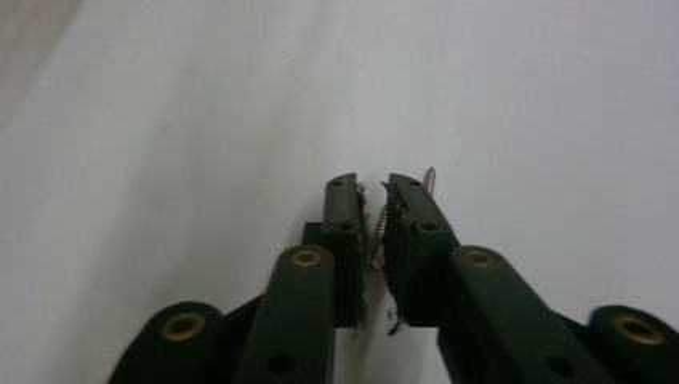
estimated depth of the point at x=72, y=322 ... 101 mm
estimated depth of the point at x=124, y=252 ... 108 mm
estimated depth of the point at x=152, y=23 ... 136 mm
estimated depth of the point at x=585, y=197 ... 119 mm
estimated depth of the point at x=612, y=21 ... 144 mm
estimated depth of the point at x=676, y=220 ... 118 mm
